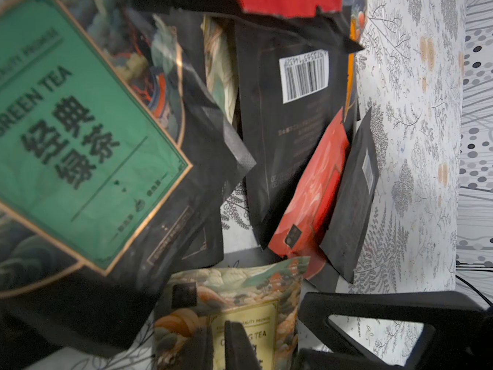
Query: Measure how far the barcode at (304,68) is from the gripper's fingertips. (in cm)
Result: About 10.9 cm straight-line.
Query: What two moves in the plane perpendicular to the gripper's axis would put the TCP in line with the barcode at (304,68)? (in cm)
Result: It's 3.9 cm right and 8.5 cm up.
